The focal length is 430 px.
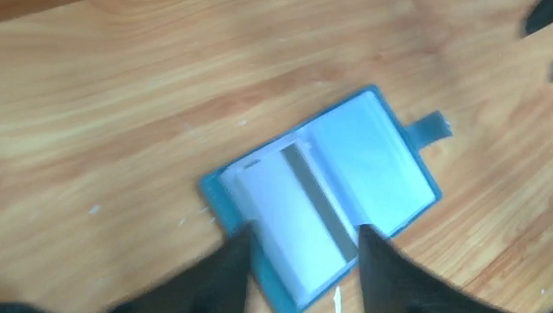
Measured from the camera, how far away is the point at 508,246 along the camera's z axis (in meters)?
0.343

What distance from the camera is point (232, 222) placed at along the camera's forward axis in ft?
0.843

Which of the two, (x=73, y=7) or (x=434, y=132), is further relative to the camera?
(x=434, y=132)

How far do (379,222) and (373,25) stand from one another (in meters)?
0.167

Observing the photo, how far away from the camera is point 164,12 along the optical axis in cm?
28.8

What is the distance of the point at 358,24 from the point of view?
347 millimetres

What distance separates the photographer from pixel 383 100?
1.058 feet

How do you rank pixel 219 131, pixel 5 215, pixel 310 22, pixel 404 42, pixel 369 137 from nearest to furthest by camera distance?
pixel 5 215 → pixel 219 131 → pixel 369 137 → pixel 310 22 → pixel 404 42

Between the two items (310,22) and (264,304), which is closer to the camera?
(264,304)

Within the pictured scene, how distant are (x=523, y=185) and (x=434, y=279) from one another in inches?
13.24

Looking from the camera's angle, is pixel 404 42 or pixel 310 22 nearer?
pixel 310 22

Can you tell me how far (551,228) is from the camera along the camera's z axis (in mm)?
367

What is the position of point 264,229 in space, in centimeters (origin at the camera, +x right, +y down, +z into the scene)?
(-0.7, 4.4, 25.8)

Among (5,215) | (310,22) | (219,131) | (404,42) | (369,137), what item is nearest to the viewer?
(5,215)

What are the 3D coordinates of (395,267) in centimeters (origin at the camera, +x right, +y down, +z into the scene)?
(2.9, 2.7, 9.9)

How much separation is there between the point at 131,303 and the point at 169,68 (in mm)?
217

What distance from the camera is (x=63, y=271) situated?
227 millimetres

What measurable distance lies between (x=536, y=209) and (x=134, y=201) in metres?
0.339

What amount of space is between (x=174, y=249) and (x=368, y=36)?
0.226 m

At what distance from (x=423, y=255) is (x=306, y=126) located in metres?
0.131

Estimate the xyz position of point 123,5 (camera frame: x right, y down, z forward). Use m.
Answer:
(-0.095, -0.095, 0.280)

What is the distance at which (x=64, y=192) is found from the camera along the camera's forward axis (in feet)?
0.782

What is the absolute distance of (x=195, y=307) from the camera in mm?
77
